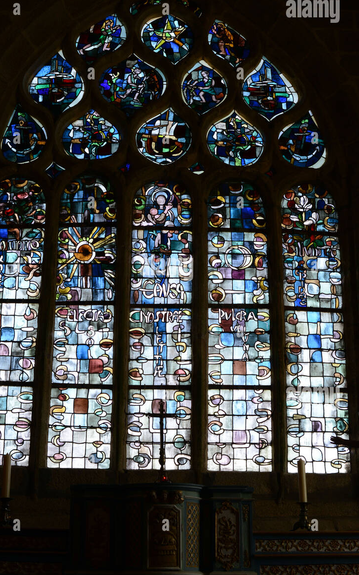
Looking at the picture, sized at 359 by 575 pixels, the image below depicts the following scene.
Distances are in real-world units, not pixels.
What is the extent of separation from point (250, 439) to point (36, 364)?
2034 mm

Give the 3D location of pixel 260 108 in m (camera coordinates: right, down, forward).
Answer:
(0.85, -1.87, 9.22)

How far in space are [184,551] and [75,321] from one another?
3.20 meters

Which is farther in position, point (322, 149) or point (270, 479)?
point (322, 149)

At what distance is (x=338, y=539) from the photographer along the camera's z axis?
6.01 meters

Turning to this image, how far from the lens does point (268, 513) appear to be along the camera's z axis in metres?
7.47

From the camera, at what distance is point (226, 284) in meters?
8.43

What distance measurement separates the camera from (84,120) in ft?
30.0

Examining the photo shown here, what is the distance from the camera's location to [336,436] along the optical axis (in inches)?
280

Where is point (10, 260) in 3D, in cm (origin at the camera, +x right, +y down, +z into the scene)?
(-164, -26, 848)

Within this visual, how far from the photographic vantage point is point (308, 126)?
30.2 feet

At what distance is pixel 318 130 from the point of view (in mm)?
9170

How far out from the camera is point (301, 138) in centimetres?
914

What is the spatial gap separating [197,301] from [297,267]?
3.51 ft

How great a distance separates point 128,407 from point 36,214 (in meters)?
2.18

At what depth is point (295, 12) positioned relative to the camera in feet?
30.2

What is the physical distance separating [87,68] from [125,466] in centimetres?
422

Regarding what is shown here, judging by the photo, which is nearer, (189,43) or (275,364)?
(275,364)

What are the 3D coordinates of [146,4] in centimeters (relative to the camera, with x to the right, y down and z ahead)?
(-36, -308, 957)

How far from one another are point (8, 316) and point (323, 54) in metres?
4.14

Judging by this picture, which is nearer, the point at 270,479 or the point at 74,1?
the point at 270,479
